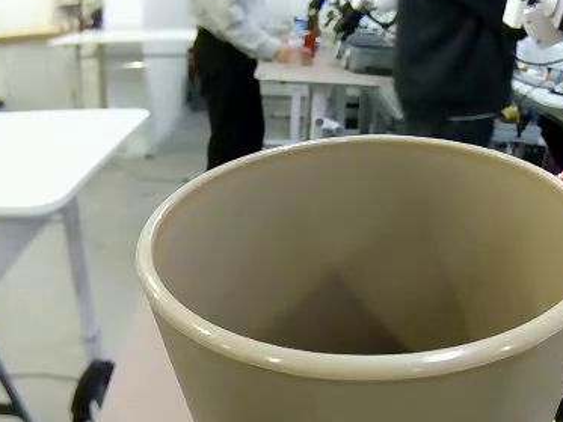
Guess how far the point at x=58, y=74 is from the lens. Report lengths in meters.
It's 3.577 m away.
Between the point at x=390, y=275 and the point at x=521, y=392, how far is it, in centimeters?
It's about 6.6 cm.
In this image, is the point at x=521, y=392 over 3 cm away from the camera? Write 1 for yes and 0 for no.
1
